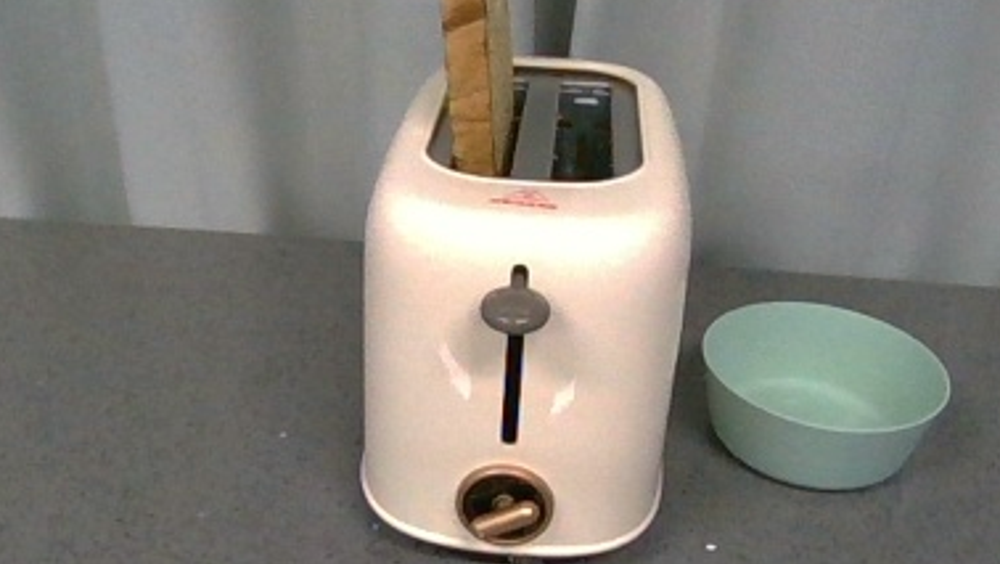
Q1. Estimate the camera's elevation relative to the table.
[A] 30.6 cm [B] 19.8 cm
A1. A

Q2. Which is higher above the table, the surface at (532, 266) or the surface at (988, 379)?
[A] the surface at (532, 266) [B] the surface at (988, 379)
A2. A

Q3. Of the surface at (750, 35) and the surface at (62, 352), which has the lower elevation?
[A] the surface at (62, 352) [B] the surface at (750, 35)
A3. A

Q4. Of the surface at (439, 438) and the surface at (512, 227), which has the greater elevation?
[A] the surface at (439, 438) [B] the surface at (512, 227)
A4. B

